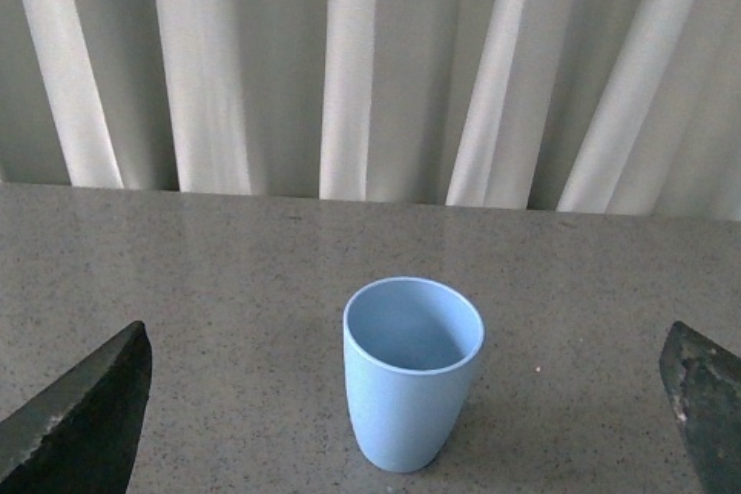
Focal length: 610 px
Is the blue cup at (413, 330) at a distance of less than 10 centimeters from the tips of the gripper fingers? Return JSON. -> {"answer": false}
